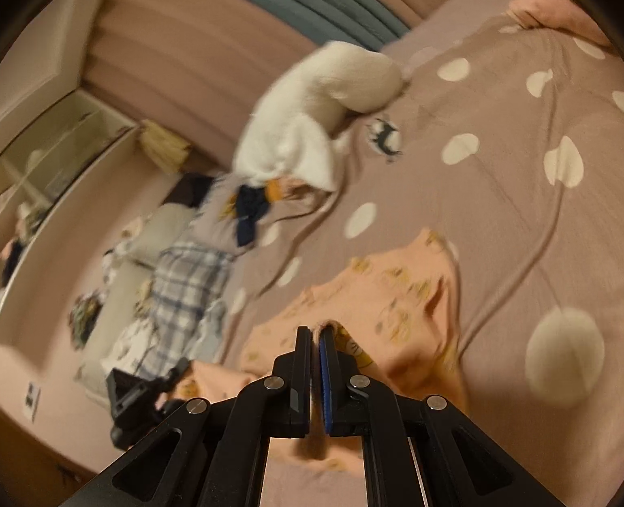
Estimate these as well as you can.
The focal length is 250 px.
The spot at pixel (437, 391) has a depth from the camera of 0.14 m.
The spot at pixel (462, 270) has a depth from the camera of 0.20 m.
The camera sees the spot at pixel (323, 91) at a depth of 0.41 m.
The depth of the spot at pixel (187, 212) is 1.20 m.
